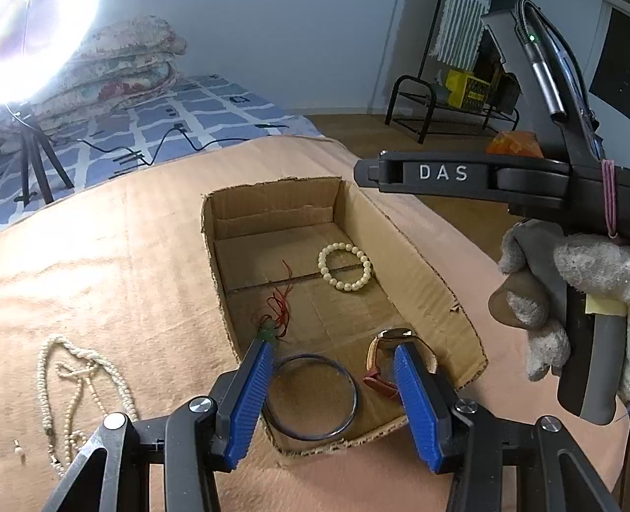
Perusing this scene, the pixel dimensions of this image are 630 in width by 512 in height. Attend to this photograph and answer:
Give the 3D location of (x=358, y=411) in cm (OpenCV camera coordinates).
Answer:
(3.2, 11.8, 20.5)

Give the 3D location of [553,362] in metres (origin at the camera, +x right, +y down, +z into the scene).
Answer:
(0.118, 0.051, 0.107)

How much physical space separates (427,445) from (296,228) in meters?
0.311

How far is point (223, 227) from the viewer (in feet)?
1.059

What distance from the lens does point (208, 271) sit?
0.302 meters

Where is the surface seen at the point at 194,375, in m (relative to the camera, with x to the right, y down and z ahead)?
(-0.099, 0.095, 0.217)

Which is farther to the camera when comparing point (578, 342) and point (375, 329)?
point (375, 329)

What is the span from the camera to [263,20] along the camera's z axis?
122.1 centimetres

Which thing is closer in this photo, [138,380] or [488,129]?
[138,380]

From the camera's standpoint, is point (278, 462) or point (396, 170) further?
point (278, 462)

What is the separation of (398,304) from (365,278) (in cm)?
4.3

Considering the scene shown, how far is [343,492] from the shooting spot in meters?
0.163

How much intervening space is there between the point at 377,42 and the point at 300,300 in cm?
205.8

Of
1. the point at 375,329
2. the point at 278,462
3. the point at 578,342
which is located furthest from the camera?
the point at 375,329

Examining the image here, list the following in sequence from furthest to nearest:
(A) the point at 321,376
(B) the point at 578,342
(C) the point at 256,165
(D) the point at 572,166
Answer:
(C) the point at 256,165
(A) the point at 321,376
(B) the point at 578,342
(D) the point at 572,166

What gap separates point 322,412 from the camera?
202 mm

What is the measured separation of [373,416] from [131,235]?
1.101 feet

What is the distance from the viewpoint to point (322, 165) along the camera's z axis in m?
0.506

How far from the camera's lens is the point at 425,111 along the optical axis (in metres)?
2.178

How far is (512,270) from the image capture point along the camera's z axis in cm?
12.4

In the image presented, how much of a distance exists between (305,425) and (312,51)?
1883 millimetres

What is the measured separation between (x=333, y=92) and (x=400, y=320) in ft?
6.211

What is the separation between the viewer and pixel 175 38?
2.324ft
